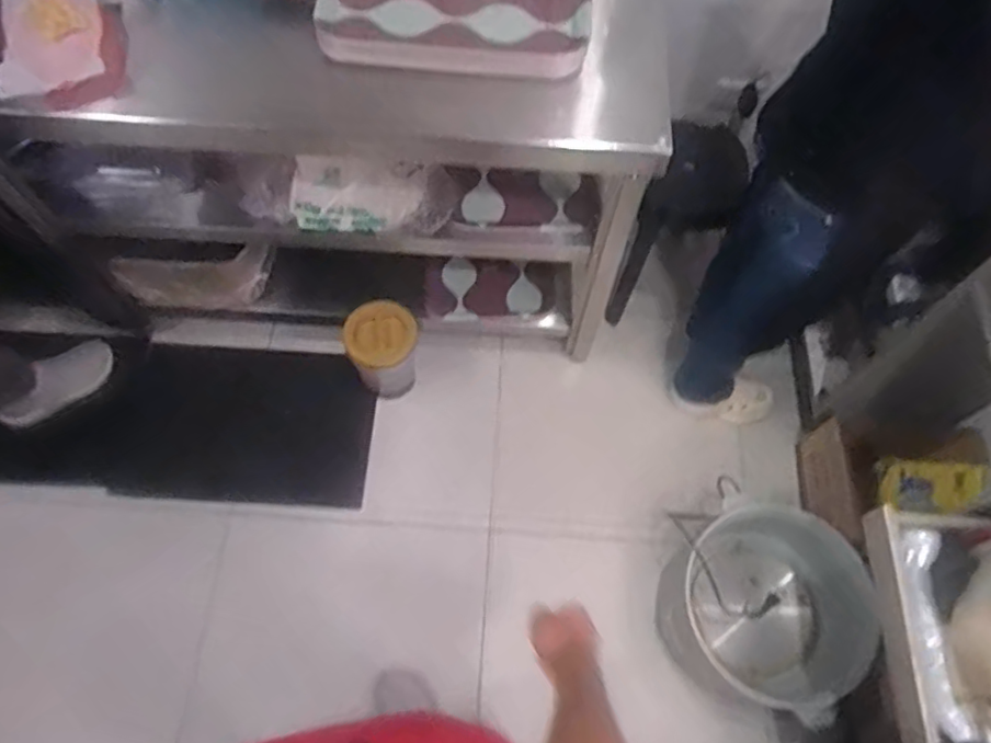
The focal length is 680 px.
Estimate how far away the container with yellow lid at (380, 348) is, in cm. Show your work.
Edges: (380, 299), (380, 397)
Actual size ≈ 23.0 cm
Size in the image = 397 - 299 = 98 px
Depth = focal length * actual size / size in the image = 680 * 23.0 / 98 = 159.6 cm
